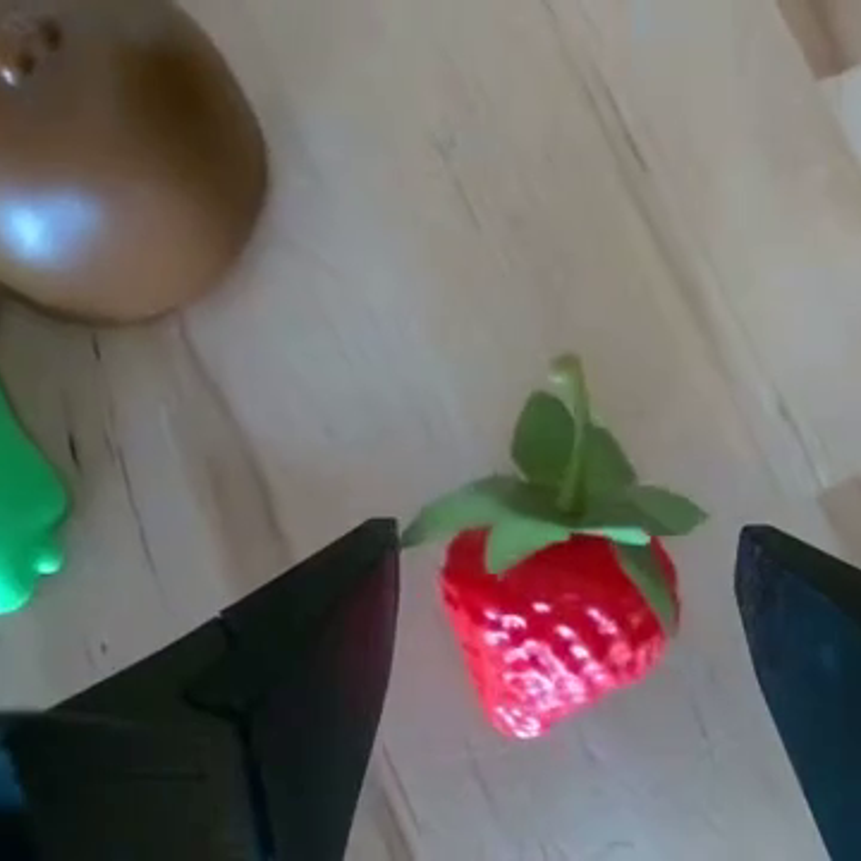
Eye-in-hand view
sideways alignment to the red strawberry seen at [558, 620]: 3 mm to the left.
